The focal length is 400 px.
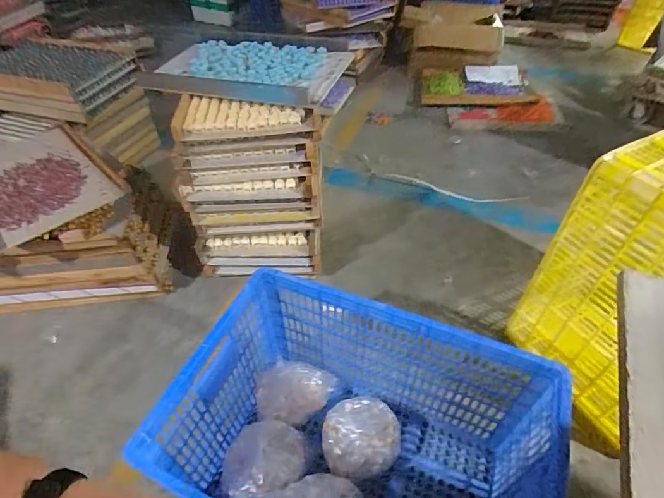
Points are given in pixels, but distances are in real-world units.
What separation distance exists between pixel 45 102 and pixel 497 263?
5.370ft

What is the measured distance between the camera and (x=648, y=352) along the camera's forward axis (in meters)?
0.406

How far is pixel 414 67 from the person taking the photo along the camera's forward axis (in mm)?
2397

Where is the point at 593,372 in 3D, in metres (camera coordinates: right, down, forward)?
(0.632, 0.300, 1.011)

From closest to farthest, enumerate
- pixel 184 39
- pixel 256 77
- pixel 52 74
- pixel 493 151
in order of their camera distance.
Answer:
pixel 256 77
pixel 52 74
pixel 493 151
pixel 184 39

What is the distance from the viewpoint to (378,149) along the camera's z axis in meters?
1.814

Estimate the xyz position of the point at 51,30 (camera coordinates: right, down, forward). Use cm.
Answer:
(-152.9, -119.2, 210.1)

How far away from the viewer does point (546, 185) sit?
5.520ft

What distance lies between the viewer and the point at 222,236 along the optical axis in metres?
1.226

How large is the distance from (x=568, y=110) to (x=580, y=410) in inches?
59.76

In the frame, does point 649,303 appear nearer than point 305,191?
Yes

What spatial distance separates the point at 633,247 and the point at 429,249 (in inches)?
28.36

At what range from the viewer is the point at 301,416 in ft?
3.235

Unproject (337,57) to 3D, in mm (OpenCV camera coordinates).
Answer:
(15, -599, 1255)

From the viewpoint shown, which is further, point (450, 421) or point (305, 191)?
point (305, 191)

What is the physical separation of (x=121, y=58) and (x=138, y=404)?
119.8 centimetres

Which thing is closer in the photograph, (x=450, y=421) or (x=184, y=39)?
(x=450, y=421)

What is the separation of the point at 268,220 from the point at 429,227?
0.675m

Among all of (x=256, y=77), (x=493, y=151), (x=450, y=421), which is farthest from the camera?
(x=493, y=151)

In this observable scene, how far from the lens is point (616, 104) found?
1.928 m

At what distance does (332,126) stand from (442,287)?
3.431ft

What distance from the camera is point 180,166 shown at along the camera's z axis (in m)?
1.069

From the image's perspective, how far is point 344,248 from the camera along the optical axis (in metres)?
1.484
